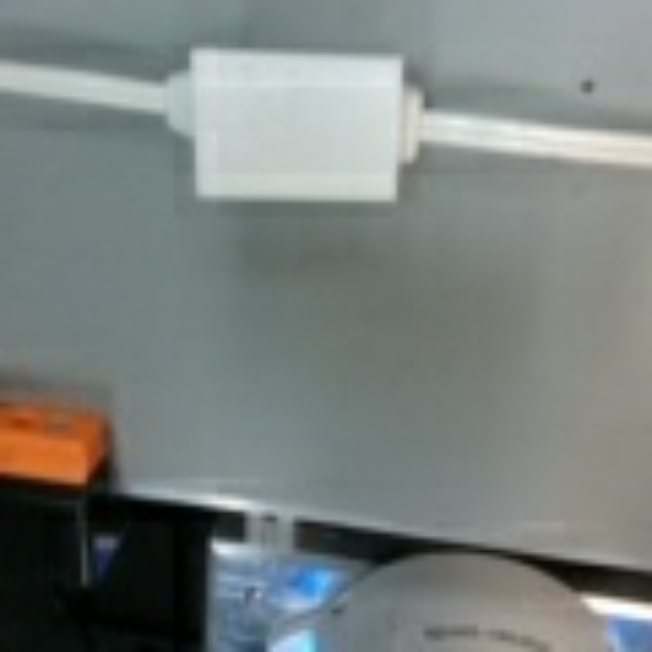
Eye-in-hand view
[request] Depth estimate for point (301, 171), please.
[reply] 17.9 centimeters or so.
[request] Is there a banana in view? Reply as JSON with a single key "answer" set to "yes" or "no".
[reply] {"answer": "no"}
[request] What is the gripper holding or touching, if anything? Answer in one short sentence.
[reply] The gripper doesn't appear to be holding or touching anything.
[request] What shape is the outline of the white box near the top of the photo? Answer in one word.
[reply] Rectangular
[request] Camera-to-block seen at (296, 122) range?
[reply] Its depth is about 17.5 centimeters.
